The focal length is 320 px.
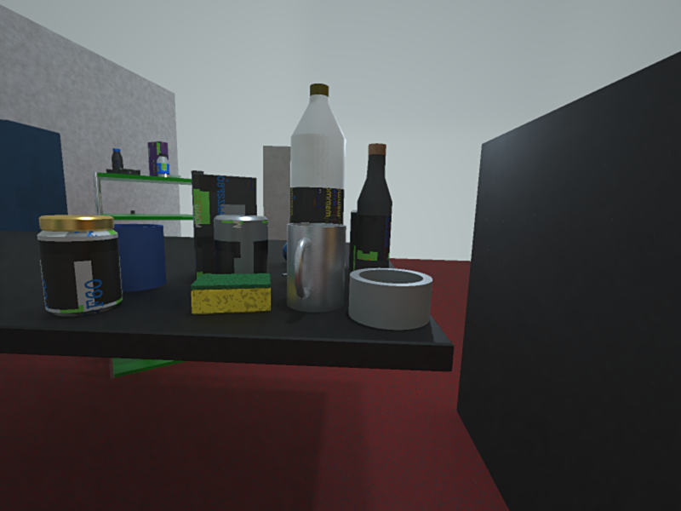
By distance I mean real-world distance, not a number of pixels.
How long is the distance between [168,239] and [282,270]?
0.637 m

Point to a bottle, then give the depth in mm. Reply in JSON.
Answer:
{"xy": [317, 163], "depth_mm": 474}

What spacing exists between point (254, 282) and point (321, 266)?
0.083 metres

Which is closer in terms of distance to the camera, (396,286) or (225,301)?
(396,286)

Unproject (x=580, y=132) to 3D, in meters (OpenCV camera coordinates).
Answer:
(0.473, -0.242, 0.628)

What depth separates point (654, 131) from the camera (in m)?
0.477

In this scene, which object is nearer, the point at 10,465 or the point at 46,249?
the point at 46,249

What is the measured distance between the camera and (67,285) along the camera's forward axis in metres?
0.339

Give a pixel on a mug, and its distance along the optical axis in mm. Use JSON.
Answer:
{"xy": [316, 266], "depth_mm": 380}

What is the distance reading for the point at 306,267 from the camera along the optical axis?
1.249ft

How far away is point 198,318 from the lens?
1.171 ft

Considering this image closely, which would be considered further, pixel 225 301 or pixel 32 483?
pixel 32 483

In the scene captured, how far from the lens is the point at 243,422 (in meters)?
1.150

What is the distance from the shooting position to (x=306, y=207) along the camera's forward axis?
19.11 inches

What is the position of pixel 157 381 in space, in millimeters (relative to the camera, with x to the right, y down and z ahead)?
(-803, 550, 1398)

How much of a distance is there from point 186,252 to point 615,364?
91.1 centimetres

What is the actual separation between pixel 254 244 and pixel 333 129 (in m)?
0.208

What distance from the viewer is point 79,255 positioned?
340 mm

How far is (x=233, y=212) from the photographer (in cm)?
51.4
